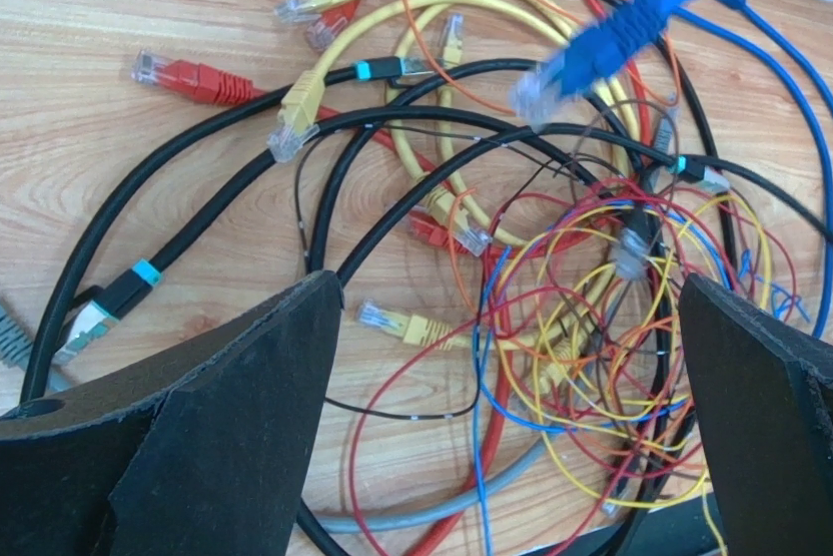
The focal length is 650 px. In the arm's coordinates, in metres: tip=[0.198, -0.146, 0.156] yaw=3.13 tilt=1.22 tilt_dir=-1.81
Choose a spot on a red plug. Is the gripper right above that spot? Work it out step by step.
Red plug: pixel (198, 81)
Where the gripper would land: (328, 340)
Error right in the picture ≈ -0.064 m
Error up in the picture ≈ 0.095 m
Picture right, in the arm's axes = (cos(yaw), sin(yaw)) = (cos(3.13), sin(3.13)) = (-1.000, 0.012)
Picture up, in the arm's axes = (-sin(yaw), cos(yaw)) = (-0.012, -1.000)
Move = error right × picture right + error up × picture up = -0.064 × (-1.000, 0.012) + 0.095 × (-0.012, -1.000) = (0.063, -0.096) m
Target = tip + move = (0.198, -0.146) + (0.063, -0.096) = (0.261, -0.242) m
Length of the move = √(0.063² + (-0.096)²) = 0.115 m
Lined up (within 0.02 m)? 0.115 ≥ 0.02, so no
